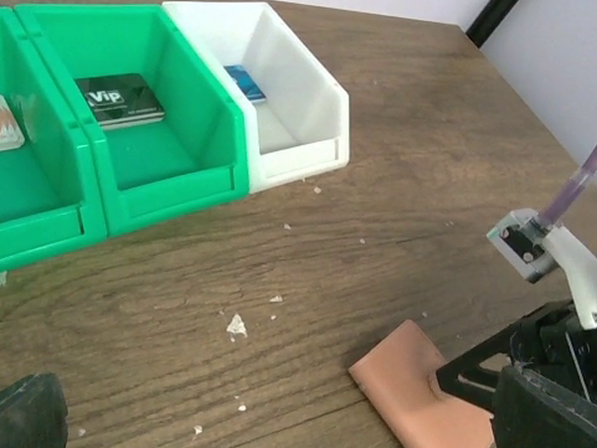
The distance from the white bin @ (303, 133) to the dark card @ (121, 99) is 0.176 meters.
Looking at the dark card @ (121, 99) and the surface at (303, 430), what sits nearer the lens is the surface at (303, 430).
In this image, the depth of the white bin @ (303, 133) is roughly 0.490 meters.
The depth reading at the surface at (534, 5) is 0.826 meters.
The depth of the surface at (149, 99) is 0.436 meters.
